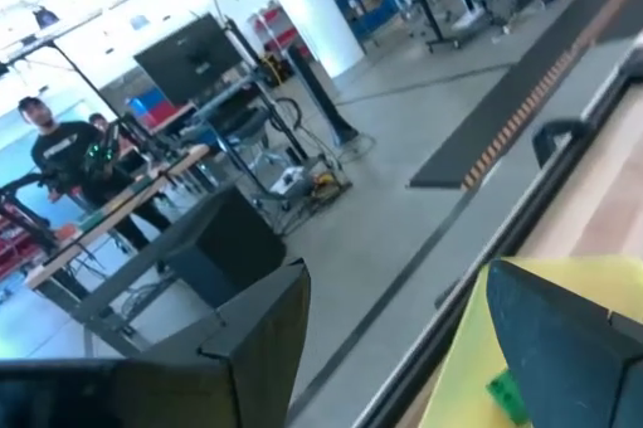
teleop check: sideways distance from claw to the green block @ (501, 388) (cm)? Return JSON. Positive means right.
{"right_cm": 10}
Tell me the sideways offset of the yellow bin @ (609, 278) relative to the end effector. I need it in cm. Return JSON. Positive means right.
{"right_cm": 17}
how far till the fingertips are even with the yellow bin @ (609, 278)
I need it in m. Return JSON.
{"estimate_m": 0.17}
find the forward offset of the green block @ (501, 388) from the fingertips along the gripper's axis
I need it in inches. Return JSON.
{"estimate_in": 6}
